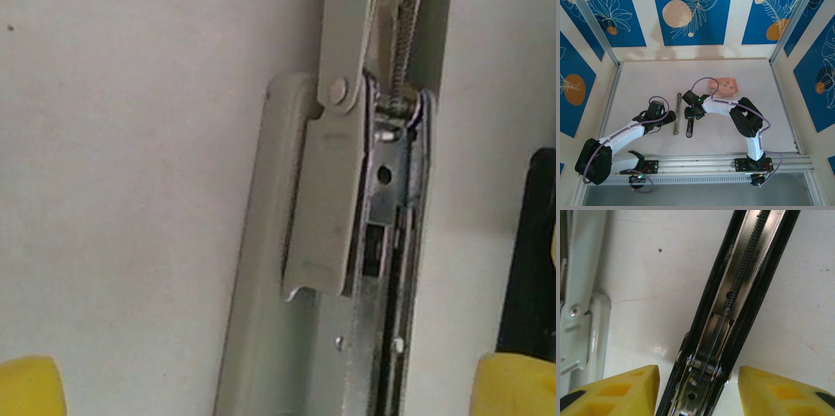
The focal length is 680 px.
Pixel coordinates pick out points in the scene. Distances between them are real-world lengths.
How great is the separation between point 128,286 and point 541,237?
11.4 cm

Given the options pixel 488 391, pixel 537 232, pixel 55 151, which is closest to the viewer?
pixel 488 391

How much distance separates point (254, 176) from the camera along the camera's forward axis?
154 mm

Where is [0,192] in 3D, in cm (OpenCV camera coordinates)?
(-5.4, -0.3, 12.9)

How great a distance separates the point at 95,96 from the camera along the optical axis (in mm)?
136

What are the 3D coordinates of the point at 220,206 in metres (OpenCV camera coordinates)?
(-0.013, -0.001, 0.151)

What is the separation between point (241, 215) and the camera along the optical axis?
0.154m

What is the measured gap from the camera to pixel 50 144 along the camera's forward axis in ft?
0.437

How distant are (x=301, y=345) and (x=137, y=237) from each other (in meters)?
0.041

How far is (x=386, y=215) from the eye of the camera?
14.0 centimetres

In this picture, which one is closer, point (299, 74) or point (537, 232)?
point (299, 74)

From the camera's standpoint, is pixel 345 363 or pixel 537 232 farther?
pixel 537 232

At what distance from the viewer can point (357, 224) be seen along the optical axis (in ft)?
0.441

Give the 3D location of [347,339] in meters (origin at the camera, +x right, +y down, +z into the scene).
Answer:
(0.013, 0.025, 0.135)

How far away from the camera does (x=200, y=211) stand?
0.489 feet

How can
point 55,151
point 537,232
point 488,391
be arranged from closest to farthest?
point 488,391 < point 55,151 < point 537,232

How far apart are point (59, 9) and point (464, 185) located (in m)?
0.113

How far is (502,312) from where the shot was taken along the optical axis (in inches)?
7.61

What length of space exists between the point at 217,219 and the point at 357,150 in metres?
0.037

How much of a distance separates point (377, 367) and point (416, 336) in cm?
4.4

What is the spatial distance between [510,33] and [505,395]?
5.21 inches

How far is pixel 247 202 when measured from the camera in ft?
0.507

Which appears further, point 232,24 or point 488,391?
point 232,24
